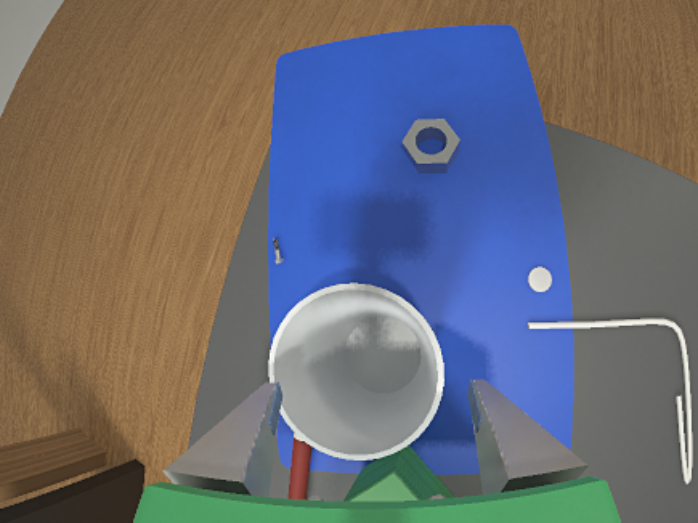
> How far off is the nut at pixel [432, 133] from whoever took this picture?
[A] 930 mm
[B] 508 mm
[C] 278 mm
[C]
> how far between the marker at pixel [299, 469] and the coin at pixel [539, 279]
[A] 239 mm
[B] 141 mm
[A]
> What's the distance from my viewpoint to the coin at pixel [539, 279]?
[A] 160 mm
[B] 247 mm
[B]
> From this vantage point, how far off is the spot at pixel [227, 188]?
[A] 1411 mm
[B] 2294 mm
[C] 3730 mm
[A]
